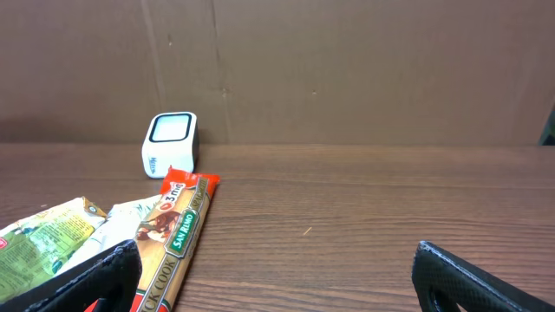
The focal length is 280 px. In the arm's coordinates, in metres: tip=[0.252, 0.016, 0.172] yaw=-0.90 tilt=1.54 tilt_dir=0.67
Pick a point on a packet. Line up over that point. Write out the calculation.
Packet: at (41, 239)
Going straight down, the gripper lands: below the picture
Gap right in the picture ≈ -0.240 m
Gap up in the picture ≈ 0.142 m
Picture right, in the arm's axes = (cos(yaw), sin(yaw)) = (cos(-0.90), sin(-0.90)) = (0.622, -0.783)
Picture up, in the arm's axes = (-sin(yaw), cos(yaw)) = (0.783, 0.622)
Move = gap right * picture right + gap up * picture up = -0.240 * (0.622, -0.783) + 0.142 * (0.783, 0.622) = (-0.038, 0.276) m
New position = tip + move = (0.252, 0.016) + (-0.038, 0.276) = (0.214, 0.292) m
Distance to move = sqrt((-0.038)^2 + 0.276^2) = 0.279 m
Lined up before the move (within 0.02 m)? 0.279 >= 0.02, so no
